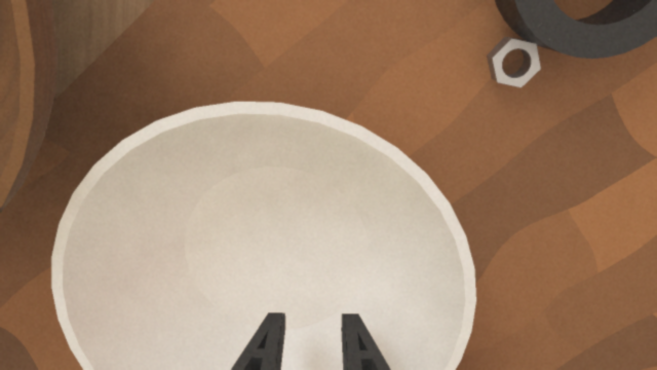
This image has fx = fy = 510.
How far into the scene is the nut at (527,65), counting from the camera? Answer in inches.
6.0 inches
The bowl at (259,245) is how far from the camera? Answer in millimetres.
176 millimetres
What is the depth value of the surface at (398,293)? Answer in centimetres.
17.1 centimetres
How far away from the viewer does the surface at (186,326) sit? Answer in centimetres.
18.0 centimetres
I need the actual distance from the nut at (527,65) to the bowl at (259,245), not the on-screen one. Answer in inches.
4.1 inches
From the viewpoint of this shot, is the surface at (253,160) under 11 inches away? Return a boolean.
True
